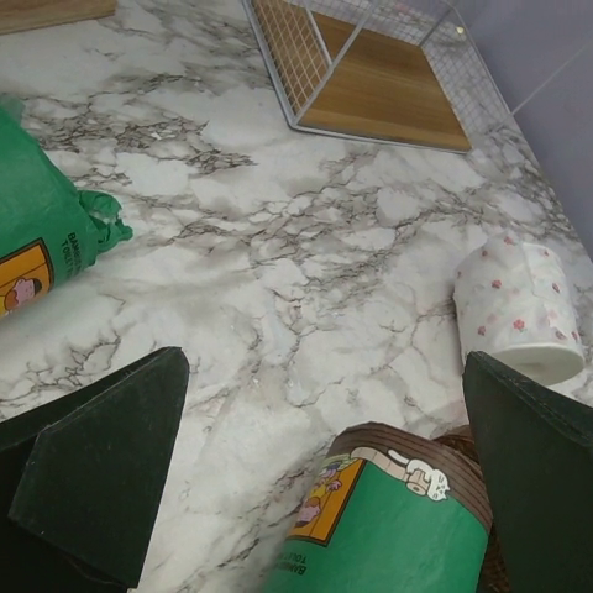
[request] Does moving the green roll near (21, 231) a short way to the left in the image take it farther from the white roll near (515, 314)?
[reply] Yes
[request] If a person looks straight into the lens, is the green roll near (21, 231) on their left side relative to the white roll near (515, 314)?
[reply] No
